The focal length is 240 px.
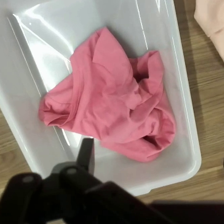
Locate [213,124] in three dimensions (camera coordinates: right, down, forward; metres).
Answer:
(0.203, 0.025, 0.487)

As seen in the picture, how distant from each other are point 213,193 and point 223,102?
224 mm

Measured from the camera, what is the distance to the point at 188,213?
0.090m

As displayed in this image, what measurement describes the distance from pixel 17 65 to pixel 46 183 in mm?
348

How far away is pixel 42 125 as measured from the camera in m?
0.445

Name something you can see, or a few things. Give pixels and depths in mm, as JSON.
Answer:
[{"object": "crumpled pink cloth", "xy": [113, 101], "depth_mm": 417}]

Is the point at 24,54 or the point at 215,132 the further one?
the point at 215,132

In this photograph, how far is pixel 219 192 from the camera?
557mm

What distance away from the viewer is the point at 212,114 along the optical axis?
47.9 centimetres

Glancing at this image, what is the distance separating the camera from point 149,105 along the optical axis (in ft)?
1.331

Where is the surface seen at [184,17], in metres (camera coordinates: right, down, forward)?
(0.122, -0.159, 0.409)

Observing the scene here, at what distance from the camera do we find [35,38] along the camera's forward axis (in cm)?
42.1

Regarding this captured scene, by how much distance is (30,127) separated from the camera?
40.3 cm

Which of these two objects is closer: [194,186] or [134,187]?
[134,187]

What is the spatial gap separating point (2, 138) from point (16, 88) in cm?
14.8

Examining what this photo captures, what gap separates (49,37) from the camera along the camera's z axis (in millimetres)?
421

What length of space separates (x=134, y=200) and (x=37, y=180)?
44 millimetres
